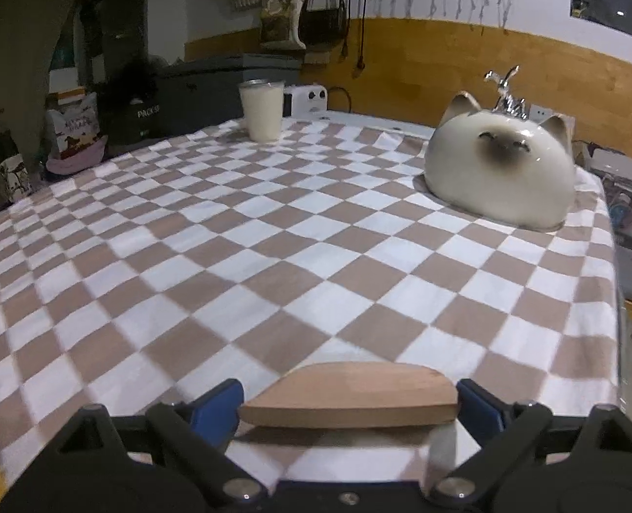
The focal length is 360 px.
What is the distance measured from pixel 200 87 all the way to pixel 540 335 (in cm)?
166.0

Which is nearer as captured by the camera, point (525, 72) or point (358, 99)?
point (525, 72)

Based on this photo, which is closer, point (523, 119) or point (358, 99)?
point (523, 119)

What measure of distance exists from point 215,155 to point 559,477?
56.7cm

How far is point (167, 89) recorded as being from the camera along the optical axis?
64.82 inches

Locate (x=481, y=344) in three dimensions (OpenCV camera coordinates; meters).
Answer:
(0.093, 0.049, 0.188)

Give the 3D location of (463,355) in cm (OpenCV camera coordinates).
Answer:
(8.0, 5.3, 18.2)

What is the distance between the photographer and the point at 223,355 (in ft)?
0.616

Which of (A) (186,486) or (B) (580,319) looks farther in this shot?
(B) (580,319)

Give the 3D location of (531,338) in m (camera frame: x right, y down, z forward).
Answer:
(0.129, 0.047, 0.188)

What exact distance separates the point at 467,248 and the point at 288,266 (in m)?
0.144

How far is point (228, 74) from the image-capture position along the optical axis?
53.08 inches

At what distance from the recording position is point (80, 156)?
1.755 metres

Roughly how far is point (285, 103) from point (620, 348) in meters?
1.434

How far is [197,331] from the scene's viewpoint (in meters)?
0.205

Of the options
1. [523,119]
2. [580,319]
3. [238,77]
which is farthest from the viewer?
[238,77]

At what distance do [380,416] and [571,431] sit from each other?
0.064 metres

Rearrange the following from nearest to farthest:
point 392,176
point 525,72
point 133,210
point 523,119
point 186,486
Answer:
1. point 186,486
2. point 523,119
3. point 133,210
4. point 392,176
5. point 525,72

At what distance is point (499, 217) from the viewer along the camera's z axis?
0.325 m

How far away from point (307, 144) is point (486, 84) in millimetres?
936

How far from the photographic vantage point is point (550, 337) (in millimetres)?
187

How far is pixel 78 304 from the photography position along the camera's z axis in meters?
0.229

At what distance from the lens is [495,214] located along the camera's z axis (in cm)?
32.6
